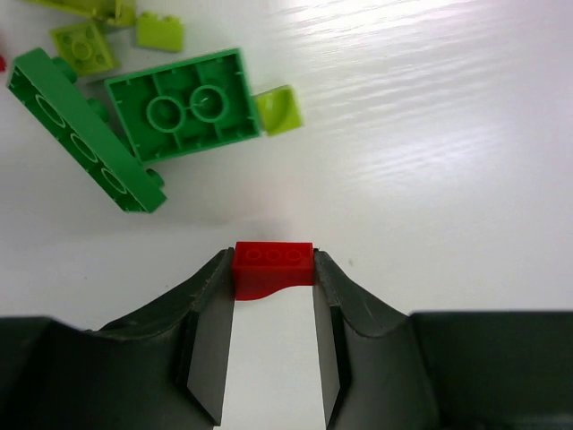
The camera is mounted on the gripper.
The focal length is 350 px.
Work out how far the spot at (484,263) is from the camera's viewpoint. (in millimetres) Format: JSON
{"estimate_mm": 209}

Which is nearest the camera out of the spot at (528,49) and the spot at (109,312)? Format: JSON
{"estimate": "spot at (528,49)"}

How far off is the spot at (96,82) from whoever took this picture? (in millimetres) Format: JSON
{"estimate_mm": 137}

